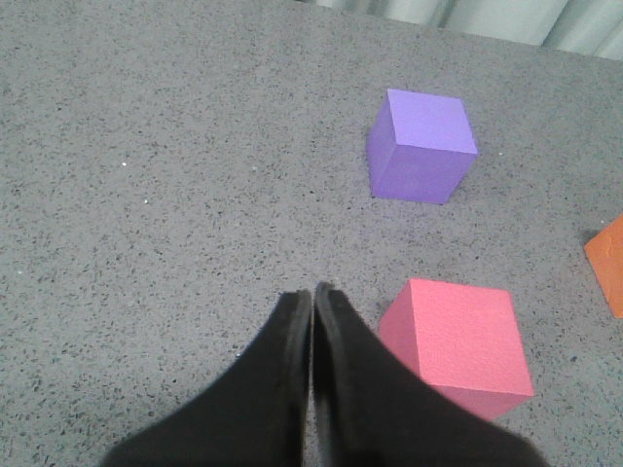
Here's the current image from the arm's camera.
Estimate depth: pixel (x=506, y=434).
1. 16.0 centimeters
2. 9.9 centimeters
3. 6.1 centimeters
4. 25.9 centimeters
3.
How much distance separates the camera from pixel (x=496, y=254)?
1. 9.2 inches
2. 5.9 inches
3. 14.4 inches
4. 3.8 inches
3.
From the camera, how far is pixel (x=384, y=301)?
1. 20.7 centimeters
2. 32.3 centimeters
2.
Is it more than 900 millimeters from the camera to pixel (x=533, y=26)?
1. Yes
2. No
2.
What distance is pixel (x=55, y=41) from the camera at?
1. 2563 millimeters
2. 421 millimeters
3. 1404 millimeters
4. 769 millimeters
2.
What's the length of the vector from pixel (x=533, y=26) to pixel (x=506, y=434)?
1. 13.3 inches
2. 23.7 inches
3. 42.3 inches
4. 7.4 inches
2.
